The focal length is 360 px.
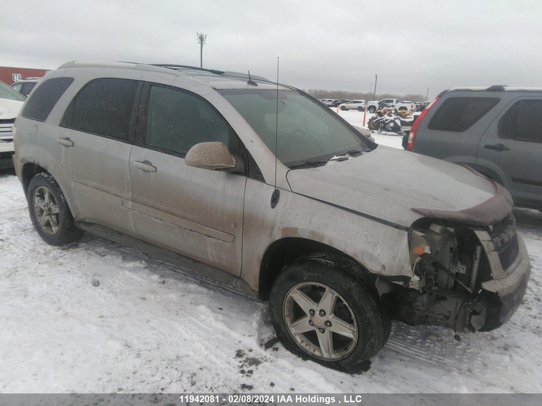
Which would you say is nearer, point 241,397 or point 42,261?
point 241,397

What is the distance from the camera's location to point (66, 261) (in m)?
3.73

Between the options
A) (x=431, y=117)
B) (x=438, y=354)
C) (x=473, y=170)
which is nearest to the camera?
(x=438, y=354)

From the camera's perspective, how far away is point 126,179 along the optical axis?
3086 millimetres

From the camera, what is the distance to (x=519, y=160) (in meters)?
4.61

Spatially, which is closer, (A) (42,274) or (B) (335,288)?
(B) (335,288)

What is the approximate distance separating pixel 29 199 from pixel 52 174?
70cm

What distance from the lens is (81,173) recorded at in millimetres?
3410

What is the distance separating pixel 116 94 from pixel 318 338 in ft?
8.91

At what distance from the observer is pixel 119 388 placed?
2.21 m

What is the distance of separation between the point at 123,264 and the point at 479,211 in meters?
3.22

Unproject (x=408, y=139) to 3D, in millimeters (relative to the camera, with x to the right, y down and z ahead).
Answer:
(2095, -968, 5492)

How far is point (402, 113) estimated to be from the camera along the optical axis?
2109 cm

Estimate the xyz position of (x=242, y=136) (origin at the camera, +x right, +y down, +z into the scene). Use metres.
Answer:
(-0.20, -0.48, 2.58)

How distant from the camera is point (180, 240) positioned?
114 inches

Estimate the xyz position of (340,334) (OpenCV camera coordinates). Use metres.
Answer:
(0.45, 0.86, 2.34)

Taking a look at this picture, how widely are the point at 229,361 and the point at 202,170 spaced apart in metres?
1.36

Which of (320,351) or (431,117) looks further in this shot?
(431,117)

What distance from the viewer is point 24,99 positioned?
334 inches

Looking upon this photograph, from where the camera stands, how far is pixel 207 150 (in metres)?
2.39

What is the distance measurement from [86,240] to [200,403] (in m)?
2.82

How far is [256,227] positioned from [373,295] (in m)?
0.87

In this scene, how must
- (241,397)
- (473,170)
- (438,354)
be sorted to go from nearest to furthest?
1. (241,397)
2. (438,354)
3. (473,170)
